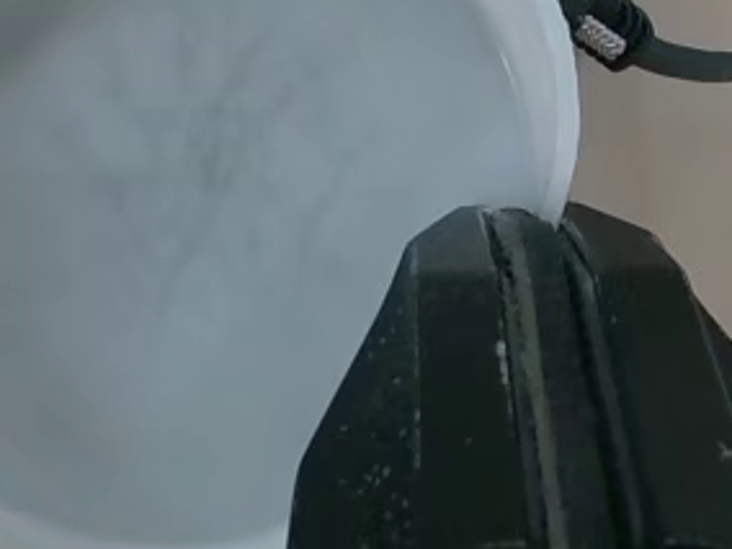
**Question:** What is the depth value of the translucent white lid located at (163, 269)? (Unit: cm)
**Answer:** 11.5

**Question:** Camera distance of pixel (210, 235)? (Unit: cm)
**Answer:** 11.6

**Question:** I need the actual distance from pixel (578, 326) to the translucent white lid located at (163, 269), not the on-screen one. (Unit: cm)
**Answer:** 5.8

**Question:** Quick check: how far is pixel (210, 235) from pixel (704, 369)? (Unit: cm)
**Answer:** 6.4

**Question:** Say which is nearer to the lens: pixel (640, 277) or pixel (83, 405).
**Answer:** pixel (640, 277)

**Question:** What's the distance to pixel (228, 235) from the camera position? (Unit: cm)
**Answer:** 11.6

